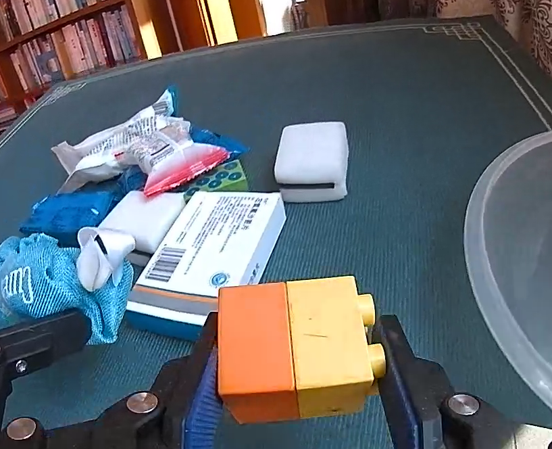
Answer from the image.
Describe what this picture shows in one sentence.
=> A black gripper holds an orange-and-yellow block over a dark table with a pile of packets and boxes, a white object standing apart, and a pale round container at the right edge.
In this picture, how far from the camera is the orange-and-yellow toy block at 296,347? Measure in cm. Leave out the unit.
=> 10.2
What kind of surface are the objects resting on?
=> A dark green tabletop
Could you check which is nearer to the camera, the bookshelf at 29,28 or pixel 106,232?
=> pixel 106,232
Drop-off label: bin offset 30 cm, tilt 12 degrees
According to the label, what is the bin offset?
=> 30 cm
Guess how far the green worktop at 435,109 is from the lens. Measure in cm. Leave out the unit.
=> 33.5
How much distance lies between the bookshelf at 29,28 and the orange-and-yellow toy block at 296,347, point to point? Measure in cm. Leave out the unit.
=> 186.5
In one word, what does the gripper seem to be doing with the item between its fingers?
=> Holding
